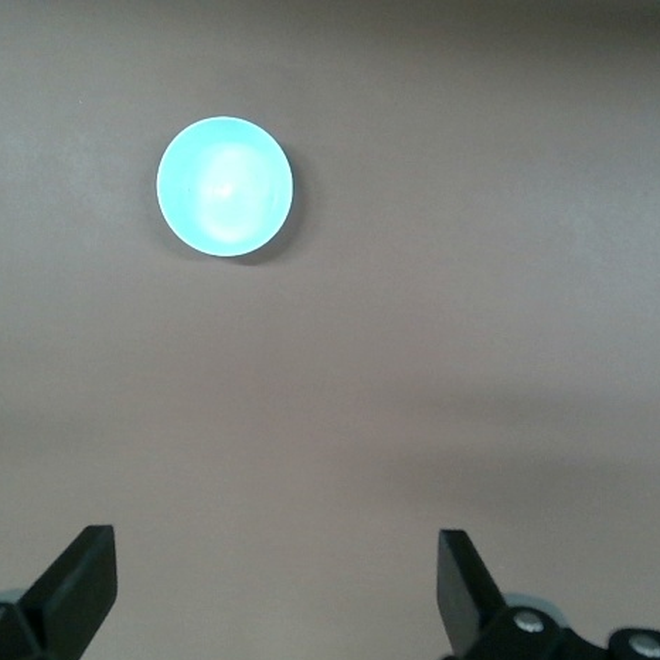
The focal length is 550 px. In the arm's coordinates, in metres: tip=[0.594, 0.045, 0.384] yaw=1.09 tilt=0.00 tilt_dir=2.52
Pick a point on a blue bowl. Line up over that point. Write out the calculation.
Blue bowl: at (224, 176)
Spot straight below the gripper: (303, 358)
Offset right in the picture ≈ -0.071 m
Offset up in the picture ≈ 0.176 m
Picture right, in the arm's axes = (cos(yaw), sin(yaw)) = (cos(1.09), sin(1.09)) = (0.462, 0.887)
Picture up, in the arm's axes = (-sin(yaw), cos(yaw)) = (-0.887, 0.462)
Move = offset right × picture right + offset up × picture up = -0.071 × (0.462, 0.887) + 0.176 × (-0.887, 0.462) = (-0.189, 0.018) m
Target = tip + move = (0.594, 0.045) + (-0.189, 0.018) = (0.405, 0.063) m
Distance to move = √((-0.189)² + 0.018²) = 0.190 m
Lined up to begin with (within 0.02 m)? 0.190 ≥ 0.02, so no
